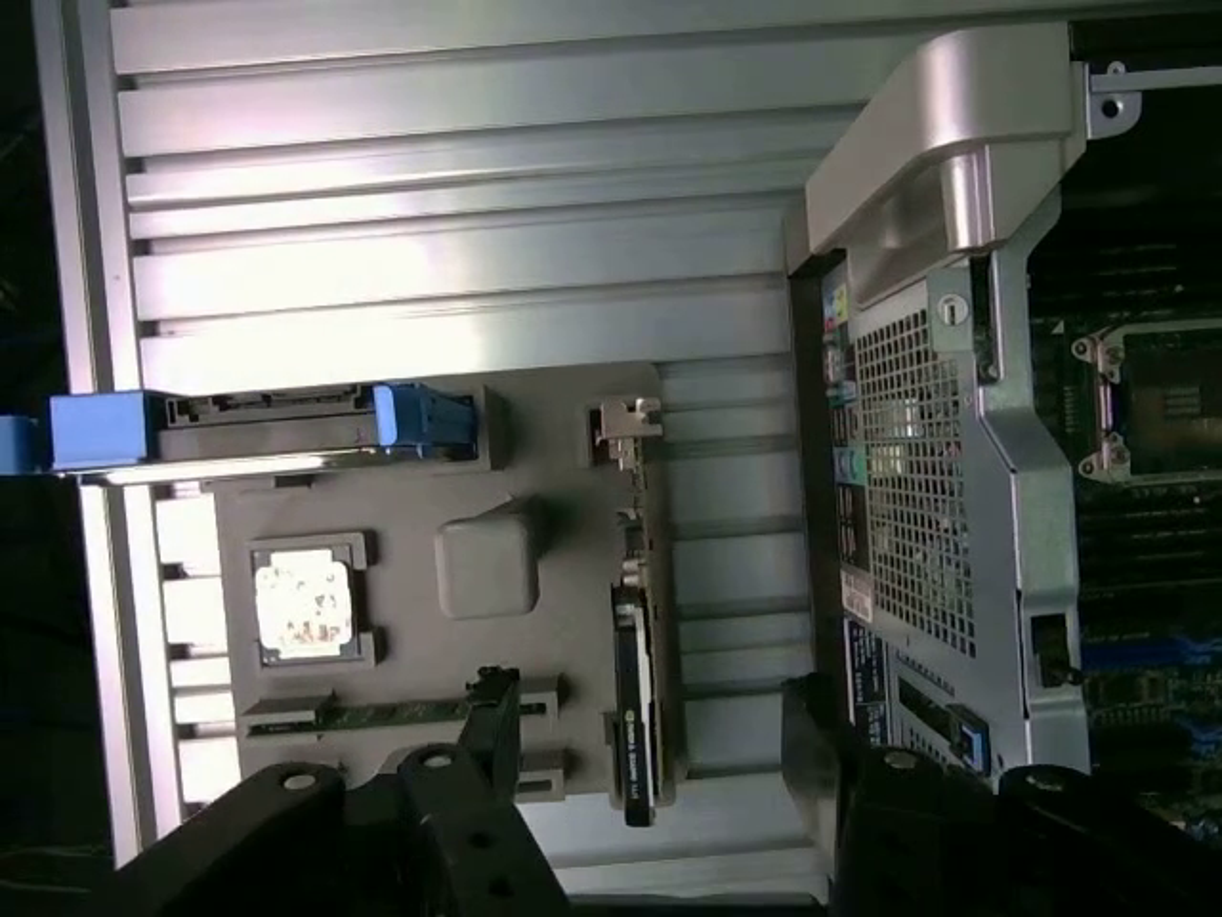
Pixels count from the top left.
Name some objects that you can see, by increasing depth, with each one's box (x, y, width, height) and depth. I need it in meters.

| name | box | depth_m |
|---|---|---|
| silver computer case | [785, 23, 416, 755] | 0.245 |
| gray foam tray | [216, 365, 445, 428] | 0.366 |

